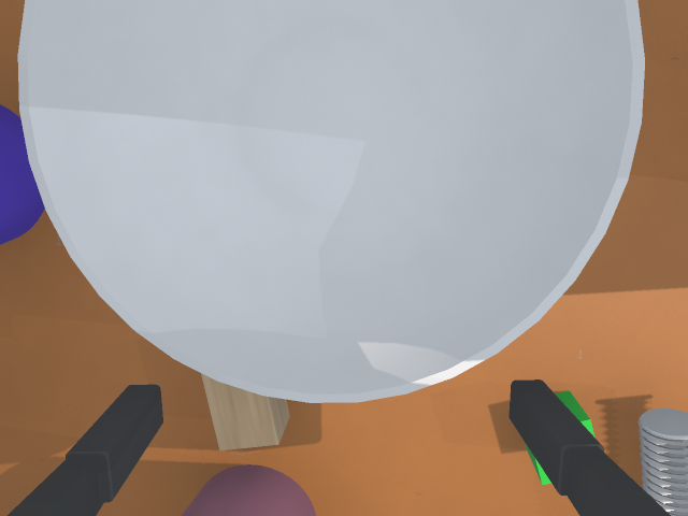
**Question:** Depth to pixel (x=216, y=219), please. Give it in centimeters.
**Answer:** 18.6 centimeters

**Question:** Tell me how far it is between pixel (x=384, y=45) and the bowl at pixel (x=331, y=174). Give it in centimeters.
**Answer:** 4.8 centimeters

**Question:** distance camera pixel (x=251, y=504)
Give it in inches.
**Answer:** 7.5 inches

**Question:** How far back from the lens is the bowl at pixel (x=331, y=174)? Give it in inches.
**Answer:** 7.3 inches

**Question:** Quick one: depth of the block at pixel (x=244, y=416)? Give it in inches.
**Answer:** 7.5 inches

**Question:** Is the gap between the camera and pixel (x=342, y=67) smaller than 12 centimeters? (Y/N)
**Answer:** N

